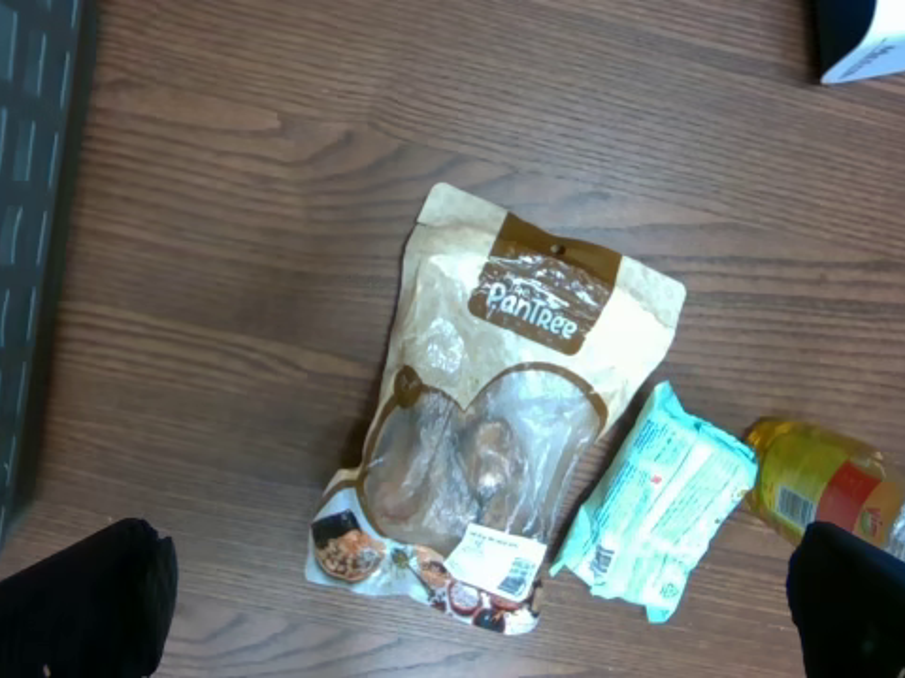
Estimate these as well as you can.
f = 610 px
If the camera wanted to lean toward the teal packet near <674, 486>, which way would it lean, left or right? right
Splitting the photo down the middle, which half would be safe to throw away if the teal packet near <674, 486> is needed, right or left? left
